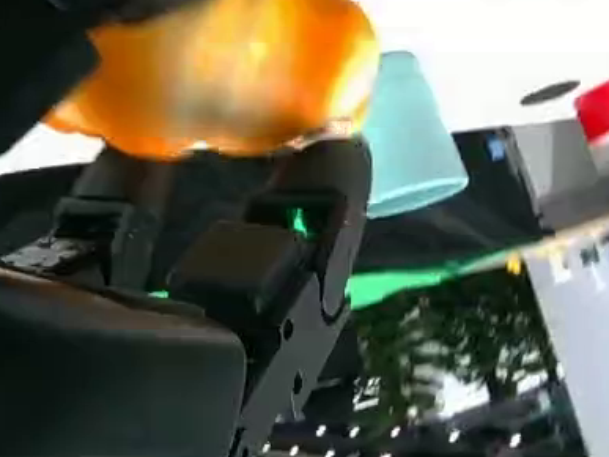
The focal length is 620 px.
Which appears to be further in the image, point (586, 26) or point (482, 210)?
point (482, 210)

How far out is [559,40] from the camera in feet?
1.554

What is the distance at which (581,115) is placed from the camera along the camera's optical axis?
0.660 m

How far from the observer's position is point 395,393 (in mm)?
4044

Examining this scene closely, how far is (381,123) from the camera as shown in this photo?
402mm

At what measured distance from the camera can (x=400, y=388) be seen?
405.2cm

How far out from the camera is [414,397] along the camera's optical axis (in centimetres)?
405.7

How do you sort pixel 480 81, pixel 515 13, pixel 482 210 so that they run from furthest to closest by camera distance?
pixel 482 210
pixel 480 81
pixel 515 13

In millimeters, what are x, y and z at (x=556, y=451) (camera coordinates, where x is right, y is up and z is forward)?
(1708, -1517, 4450)

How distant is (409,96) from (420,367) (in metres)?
3.849

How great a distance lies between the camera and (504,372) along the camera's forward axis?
4.126 metres

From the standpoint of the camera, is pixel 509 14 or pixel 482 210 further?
pixel 482 210

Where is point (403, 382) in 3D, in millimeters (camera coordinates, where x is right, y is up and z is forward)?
(620, -970, 4055)

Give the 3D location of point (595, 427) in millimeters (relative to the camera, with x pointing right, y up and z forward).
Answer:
(1124, -771, 2535)

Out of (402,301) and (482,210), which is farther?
(402,301)

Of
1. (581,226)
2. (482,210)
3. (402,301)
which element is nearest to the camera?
(482,210)

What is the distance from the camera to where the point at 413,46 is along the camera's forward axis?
41.8cm

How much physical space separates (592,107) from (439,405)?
12.095 ft

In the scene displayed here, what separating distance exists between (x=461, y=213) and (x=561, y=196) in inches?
45.19

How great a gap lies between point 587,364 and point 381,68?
2.427m

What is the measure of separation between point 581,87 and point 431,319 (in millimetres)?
3602

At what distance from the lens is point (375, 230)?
0.940 m

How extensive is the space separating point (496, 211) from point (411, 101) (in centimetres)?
69.7
